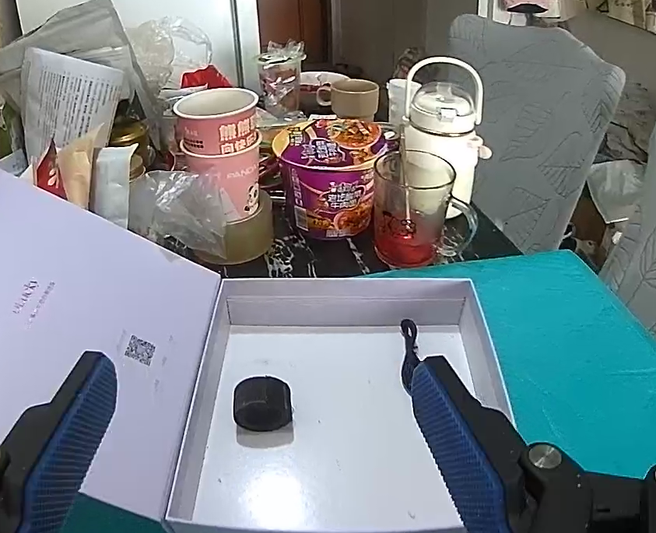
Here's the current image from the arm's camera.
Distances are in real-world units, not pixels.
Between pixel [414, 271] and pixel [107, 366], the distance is forty-two centimetres.
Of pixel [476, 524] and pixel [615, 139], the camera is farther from pixel [615, 139].
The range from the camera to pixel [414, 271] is fifty centimetres.
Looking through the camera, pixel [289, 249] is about fifty-five centimetres away.
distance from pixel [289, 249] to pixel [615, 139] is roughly one hundred seventy-seven centimetres
